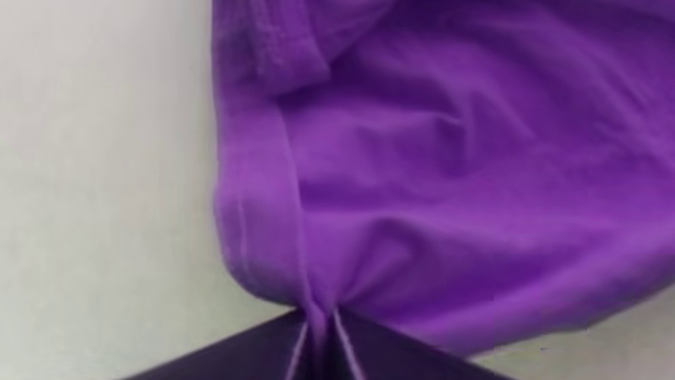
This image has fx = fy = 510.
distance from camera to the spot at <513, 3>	20 centimetres
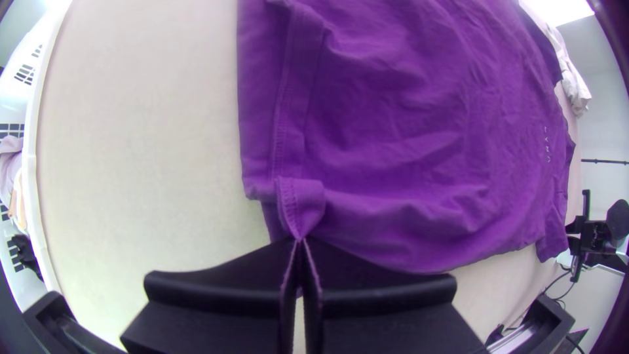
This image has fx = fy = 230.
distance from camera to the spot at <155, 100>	13 centimetres
